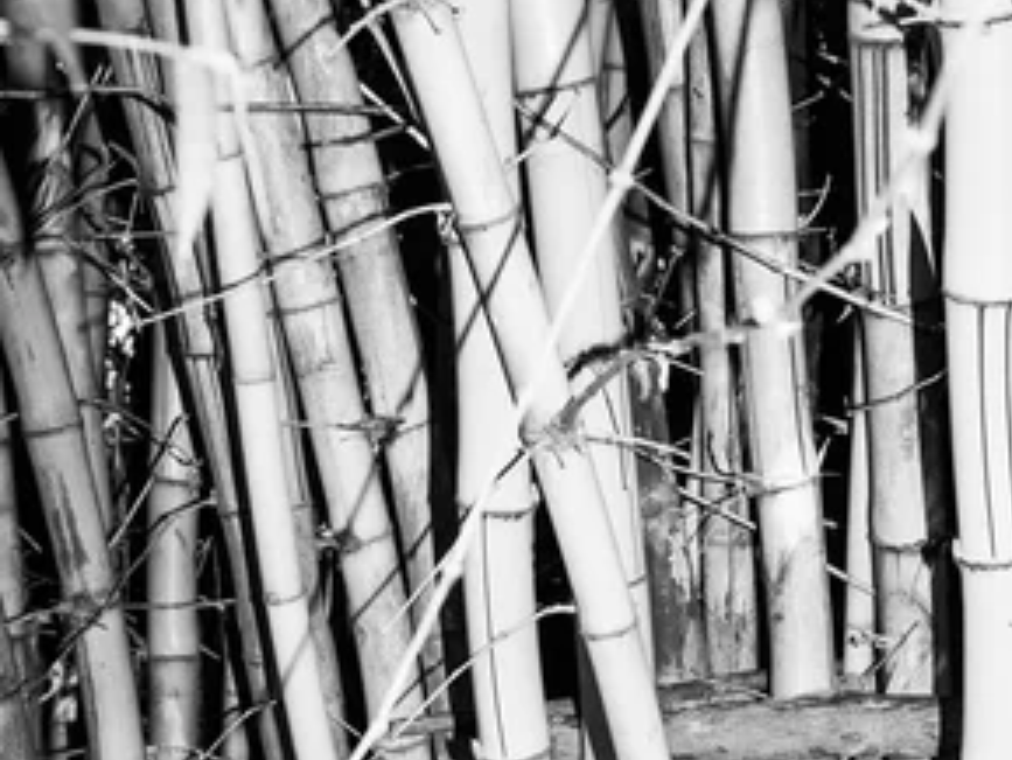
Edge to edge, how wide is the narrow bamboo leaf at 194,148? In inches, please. My estimate is 1.1 inches.
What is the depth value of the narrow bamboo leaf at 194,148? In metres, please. Maybe 2.404 metres.
